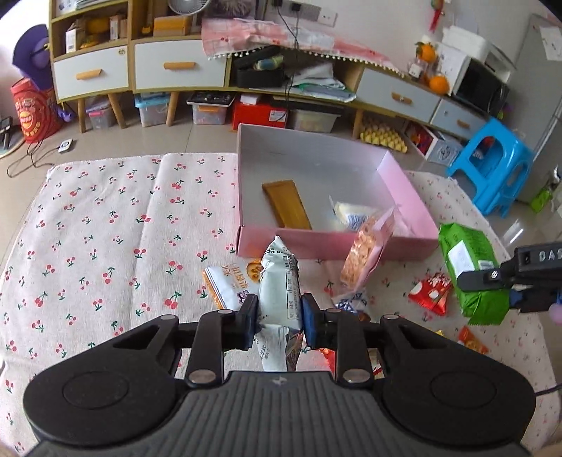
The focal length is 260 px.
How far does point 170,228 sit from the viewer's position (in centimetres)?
26.4

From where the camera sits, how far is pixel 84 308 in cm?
18.7

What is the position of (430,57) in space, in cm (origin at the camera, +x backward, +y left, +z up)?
(-88.9, -74.4, 88.8)

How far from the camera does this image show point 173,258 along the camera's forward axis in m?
0.242

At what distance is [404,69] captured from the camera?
956 mm

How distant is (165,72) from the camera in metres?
0.769

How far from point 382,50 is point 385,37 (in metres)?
0.080

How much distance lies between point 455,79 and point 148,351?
1441 mm

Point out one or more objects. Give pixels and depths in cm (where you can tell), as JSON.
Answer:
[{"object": "white-grey snack packet", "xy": [279, 288], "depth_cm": 13.7}, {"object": "pale packet", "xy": [351, 213], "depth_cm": 29.8}, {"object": "pink box", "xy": [334, 243], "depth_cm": 25.2}, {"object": "blue stool", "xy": [492, 165]}, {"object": "orange-white packet", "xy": [228, 281], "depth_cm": 21.9}, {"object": "brown bar", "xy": [286, 204], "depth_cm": 29.9}]

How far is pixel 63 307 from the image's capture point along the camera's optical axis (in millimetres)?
180

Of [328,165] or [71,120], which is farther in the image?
[71,120]

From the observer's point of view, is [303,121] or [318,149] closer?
[318,149]

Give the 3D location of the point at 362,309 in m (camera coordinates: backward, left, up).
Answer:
(-0.233, -0.080, -0.066)

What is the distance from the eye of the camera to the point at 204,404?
0.160 feet

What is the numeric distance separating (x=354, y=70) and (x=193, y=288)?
110.1 cm

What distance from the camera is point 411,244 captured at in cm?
27.4

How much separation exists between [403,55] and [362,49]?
1.320 ft

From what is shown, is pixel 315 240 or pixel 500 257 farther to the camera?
pixel 500 257
